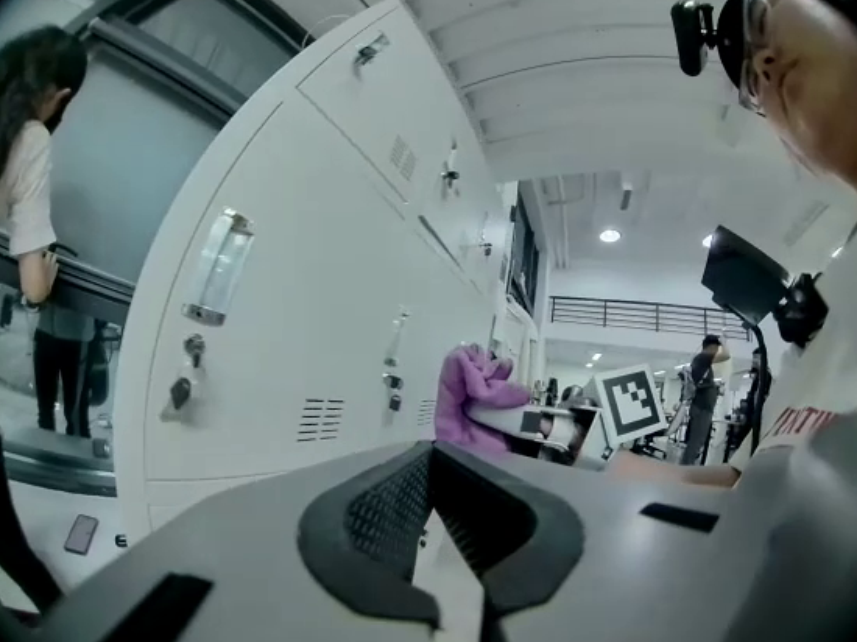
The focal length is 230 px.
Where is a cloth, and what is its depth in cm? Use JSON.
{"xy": [472, 377], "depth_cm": 20.7}
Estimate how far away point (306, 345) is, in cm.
26.9
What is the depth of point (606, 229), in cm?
511.0
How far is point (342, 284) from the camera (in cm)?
30.7
